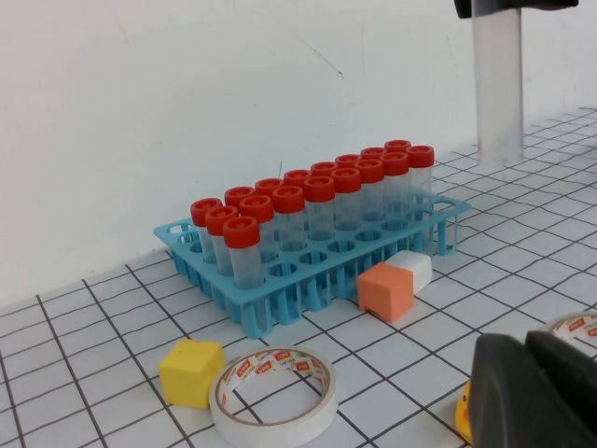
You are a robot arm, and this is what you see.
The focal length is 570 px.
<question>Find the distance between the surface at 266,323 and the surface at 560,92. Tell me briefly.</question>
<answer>About 32.3 inches apart.</answer>
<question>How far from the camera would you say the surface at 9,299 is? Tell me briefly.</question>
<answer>Roughly 24.2 inches.</answer>
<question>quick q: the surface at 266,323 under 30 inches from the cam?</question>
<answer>Yes.</answer>
